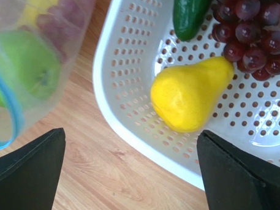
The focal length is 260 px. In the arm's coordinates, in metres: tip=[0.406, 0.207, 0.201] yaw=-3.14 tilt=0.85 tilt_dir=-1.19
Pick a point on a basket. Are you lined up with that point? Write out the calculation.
Basket: pixel (118, 80)
Where the gripper would land, going straight down: (174, 111)
Error right in the image ≈ -0.062 m
Error up in the image ≈ 0.028 m
Image right, in the arm's axes = (cos(yaw), sin(yaw)) = (cos(-3.14), sin(-3.14)) = (-1.000, -0.002)
Image up, in the arm's axes = (-sin(yaw), cos(yaw)) = (0.002, -1.000)
Move = error right × image right + error up × image up = -0.062 × (-1.000, -0.002) + 0.028 × (0.002, -1.000) = (0.062, -0.028) m
Target = tip + move = (0.406, 0.207) + (0.062, -0.028) = (0.468, 0.179) m
Length of the move = √(0.062² + (-0.028)²) = 0.068 m
Lined up (within 0.02 m)? 0.068 ≥ 0.02, so no
